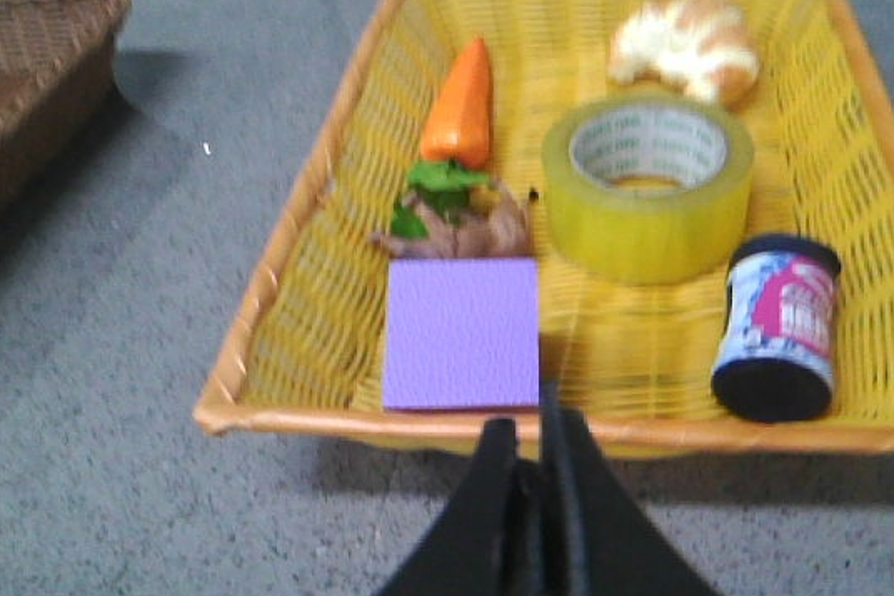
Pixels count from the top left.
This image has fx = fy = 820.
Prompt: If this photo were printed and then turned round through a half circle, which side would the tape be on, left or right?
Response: left

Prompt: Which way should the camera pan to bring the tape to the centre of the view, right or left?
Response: right

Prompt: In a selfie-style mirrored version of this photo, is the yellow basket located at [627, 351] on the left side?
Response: yes

